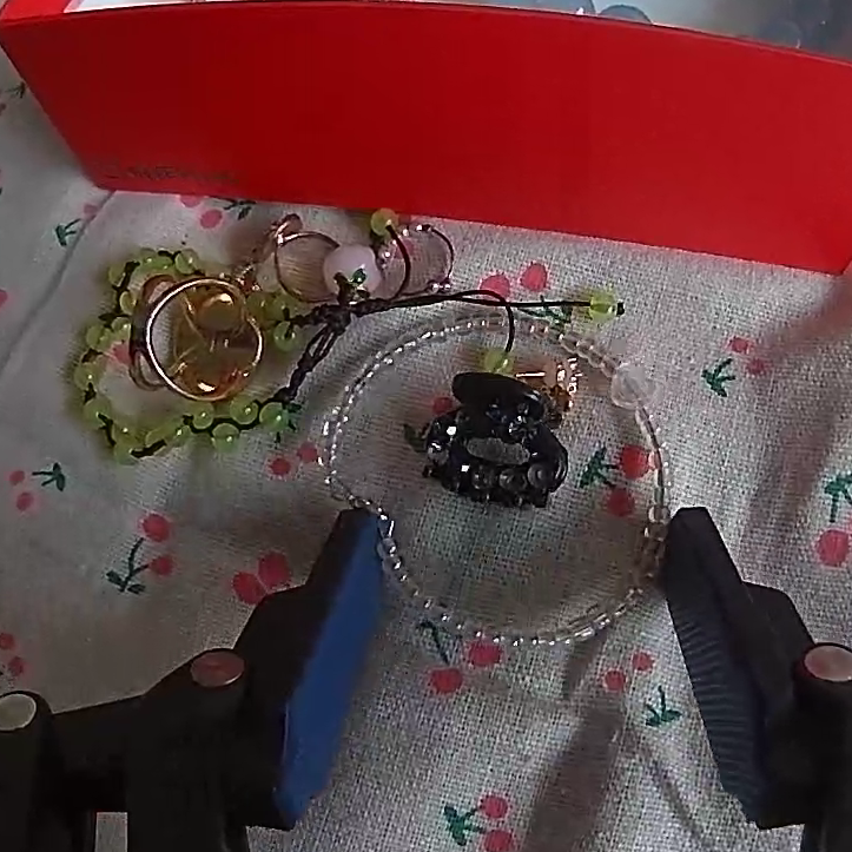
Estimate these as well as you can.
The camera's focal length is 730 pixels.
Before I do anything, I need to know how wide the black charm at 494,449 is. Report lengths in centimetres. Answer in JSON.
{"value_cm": 2.3}
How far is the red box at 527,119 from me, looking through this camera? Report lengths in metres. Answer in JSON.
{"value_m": 0.119}
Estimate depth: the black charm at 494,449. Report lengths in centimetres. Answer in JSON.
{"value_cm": 12.2}
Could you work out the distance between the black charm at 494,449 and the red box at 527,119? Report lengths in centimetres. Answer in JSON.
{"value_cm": 5.6}
